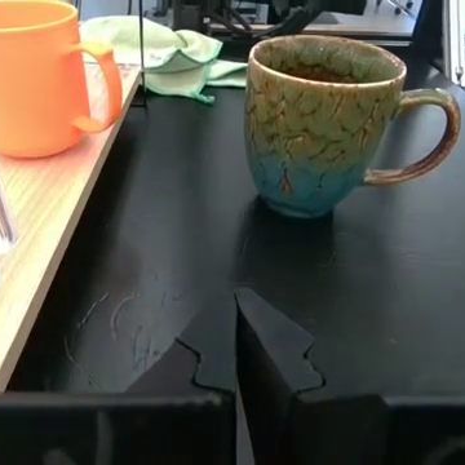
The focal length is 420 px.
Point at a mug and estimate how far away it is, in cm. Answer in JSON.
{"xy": [328, 123], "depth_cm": 25.7}
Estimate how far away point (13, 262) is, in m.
0.218
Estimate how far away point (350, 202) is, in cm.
33.9
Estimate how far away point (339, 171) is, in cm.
28.0
